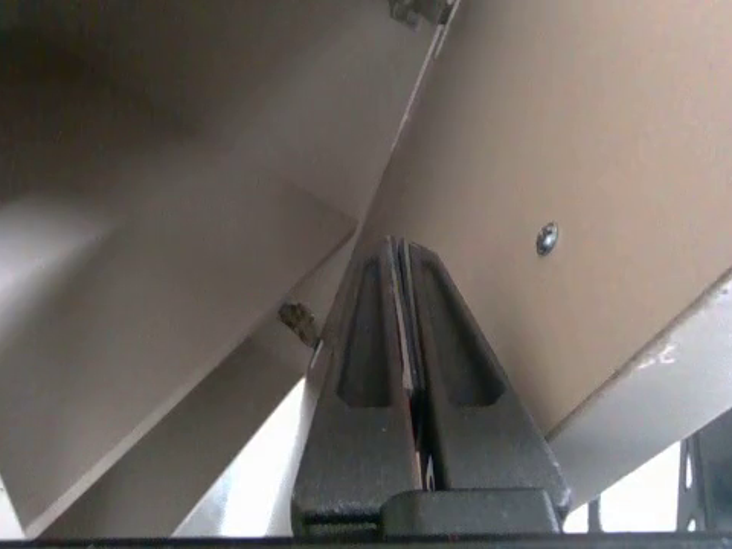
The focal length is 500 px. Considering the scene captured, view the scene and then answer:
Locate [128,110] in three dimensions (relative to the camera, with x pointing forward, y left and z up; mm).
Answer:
(523, 253, 176)

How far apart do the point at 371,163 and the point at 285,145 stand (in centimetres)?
9.5

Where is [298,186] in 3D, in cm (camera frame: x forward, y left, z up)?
(53.4, 7.3, 9.5)

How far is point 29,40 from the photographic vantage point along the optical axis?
540 mm

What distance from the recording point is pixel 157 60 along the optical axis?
1.681 ft

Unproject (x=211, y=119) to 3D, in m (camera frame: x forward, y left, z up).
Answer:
(0.527, 0.165, 0.166)

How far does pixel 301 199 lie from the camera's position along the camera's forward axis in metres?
0.52

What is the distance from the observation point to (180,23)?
0.48 meters

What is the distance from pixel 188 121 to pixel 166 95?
34 millimetres

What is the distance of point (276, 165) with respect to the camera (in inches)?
20.78

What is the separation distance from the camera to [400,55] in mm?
417

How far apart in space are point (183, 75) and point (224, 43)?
0.07 m

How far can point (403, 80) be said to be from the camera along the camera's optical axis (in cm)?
42.6

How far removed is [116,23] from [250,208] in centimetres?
24.4

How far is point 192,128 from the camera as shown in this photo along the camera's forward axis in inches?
21.27

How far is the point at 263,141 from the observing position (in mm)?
517
